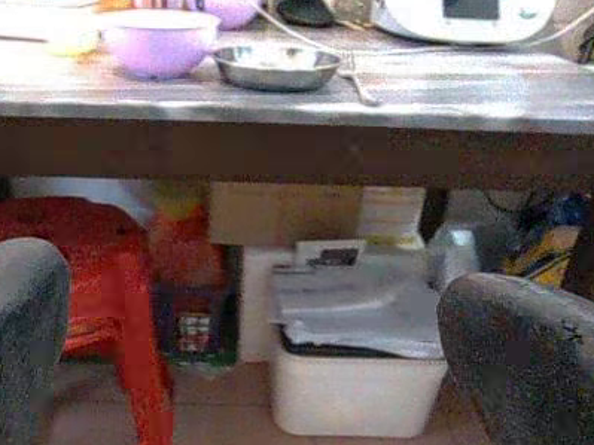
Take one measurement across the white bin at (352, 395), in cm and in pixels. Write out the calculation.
Actual span: about 30.2 cm
Edge pixels: (273, 387), (433, 404)
Span in pixels = sqrt((433 - 273)^2 + (404 - 387)^2) = 161 px
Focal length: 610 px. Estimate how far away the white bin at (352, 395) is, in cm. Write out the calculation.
Depth = focal length * actual span / span in pixels = 610 * 30.2 / 161 = 114.4 cm
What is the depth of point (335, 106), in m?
0.63
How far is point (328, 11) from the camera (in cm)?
111.6
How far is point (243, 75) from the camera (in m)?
0.67
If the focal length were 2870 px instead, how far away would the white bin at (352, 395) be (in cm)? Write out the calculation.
Depth = focal length * actual span / span in pixels = 2870 * 30.2 / 161 = 538.3 cm
